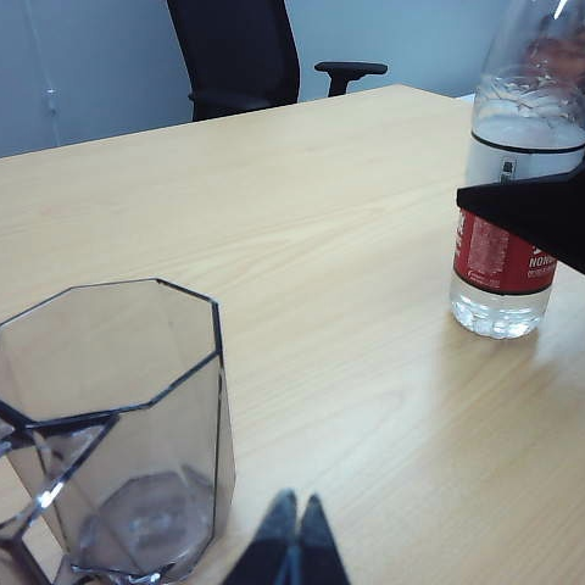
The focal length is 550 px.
Q1. Sideways, where's the bottle compared to the fingertips, in cm? Tell me briefly.
A1. It comes to 10.1 cm right.

Q2. Determine, in the wrist camera frame, whether the TCP must shift up or down to point straight at the bottle. Tell me briefly.
A2. Up, in its own frame.

Q3. how far is the bottle in front of gripper along the direction its pointing
[cm] Tell me briefly.
A3. 23.6 cm more.

